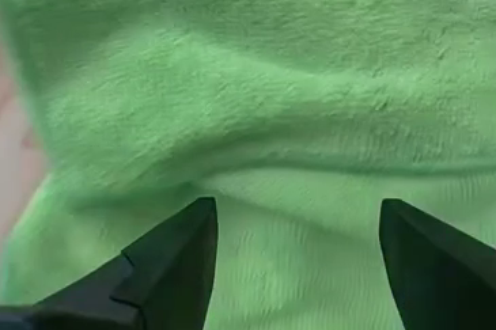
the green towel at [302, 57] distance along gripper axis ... 5.1 cm.
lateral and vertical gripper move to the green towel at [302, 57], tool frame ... Right 0.2 cm, up 3.3 cm.
